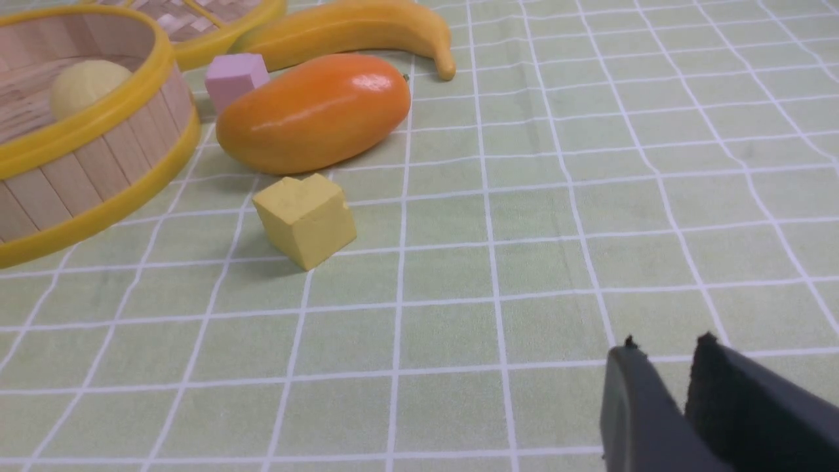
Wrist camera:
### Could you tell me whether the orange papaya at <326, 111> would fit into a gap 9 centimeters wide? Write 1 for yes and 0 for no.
1

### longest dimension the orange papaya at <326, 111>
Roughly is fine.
12 centimeters

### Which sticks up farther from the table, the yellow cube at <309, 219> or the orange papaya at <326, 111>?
the orange papaya

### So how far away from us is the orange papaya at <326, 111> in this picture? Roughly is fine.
36 centimeters

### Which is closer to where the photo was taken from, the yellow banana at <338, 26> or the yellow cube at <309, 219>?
the yellow cube

